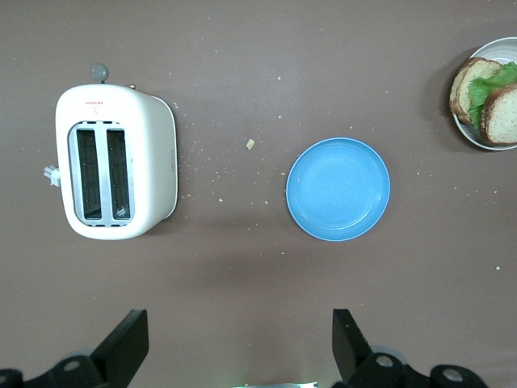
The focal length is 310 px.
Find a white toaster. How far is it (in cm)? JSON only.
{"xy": [115, 131], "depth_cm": 45.0}
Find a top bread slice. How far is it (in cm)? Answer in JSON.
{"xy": [498, 127], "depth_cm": 53.6}
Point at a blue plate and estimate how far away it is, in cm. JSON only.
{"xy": [338, 181], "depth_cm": 60.6}
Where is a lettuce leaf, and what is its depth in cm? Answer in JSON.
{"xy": [481, 86], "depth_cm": 53.8}
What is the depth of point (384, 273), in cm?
64.6
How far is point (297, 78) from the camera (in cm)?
57.6
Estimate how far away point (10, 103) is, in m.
0.573
